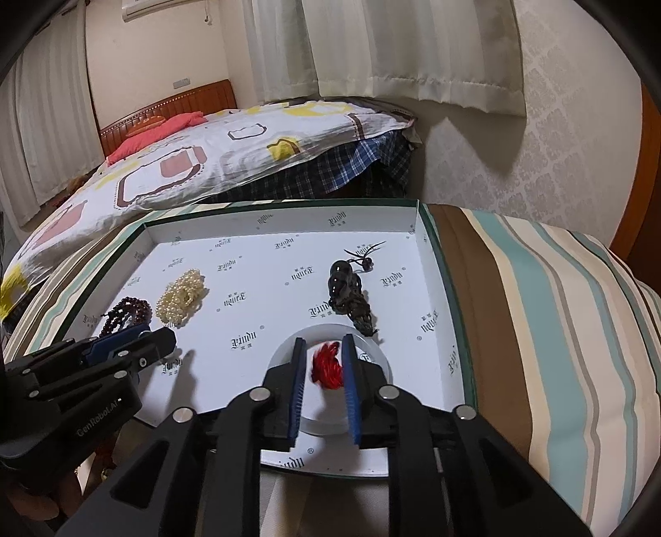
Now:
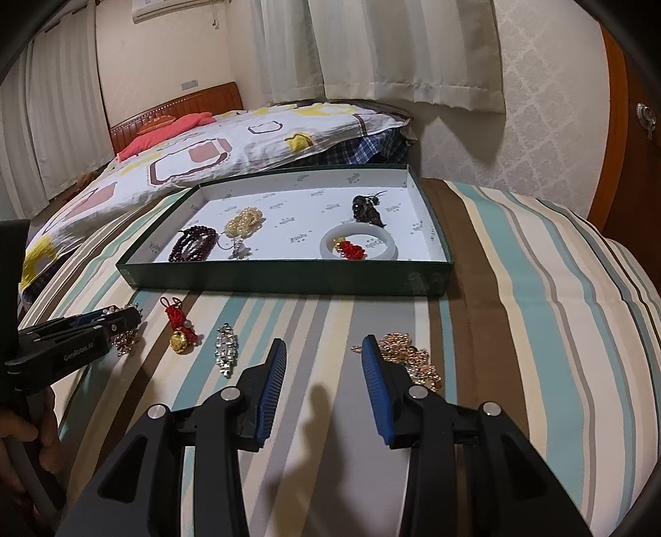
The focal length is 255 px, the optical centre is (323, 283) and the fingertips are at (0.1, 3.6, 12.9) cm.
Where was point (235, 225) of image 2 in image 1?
[166, 305]
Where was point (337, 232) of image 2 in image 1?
[303, 336]
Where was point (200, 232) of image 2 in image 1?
[133, 306]
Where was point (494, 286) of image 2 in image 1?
[527, 440]
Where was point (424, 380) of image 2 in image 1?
out of view
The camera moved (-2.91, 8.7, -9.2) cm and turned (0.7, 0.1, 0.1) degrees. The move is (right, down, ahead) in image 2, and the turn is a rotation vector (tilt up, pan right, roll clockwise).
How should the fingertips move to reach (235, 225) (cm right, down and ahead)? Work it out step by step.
In image 1: (166, 305)
Lens distortion: too large to triangulate
Depth: about 27.2 cm
Right of the camera: about -10.0 cm
Down from the camera: about -6.6 cm
Offset = (right, down, depth) - fingertips = (-10.0, -6.6, 27.2) - (0.1, 3.6, 12.9) = (-10.1, -10.2, 14.3) cm
Between the fingers? no
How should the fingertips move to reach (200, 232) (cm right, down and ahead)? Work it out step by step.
In image 1: (133, 306)
Lens distortion: too large to triangulate
Depth: about 27.5 cm
Right of the camera: about -14.7 cm
Down from the camera: about -6.2 cm
Offset = (right, down, depth) - fingertips = (-14.7, -6.2, 27.5) - (0.1, 3.6, 12.9) = (-14.8, -9.8, 14.6) cm
Between the fingers? no
